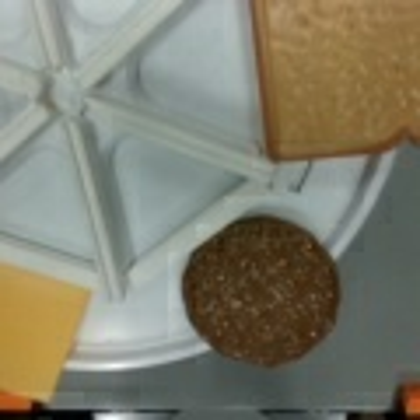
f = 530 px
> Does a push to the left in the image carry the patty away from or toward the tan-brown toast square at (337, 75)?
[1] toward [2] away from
2
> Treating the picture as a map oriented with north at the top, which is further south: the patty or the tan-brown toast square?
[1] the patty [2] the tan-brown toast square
1
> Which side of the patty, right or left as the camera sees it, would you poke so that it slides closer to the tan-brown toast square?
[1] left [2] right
1
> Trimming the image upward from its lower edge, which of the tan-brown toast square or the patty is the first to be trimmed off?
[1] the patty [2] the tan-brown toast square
1
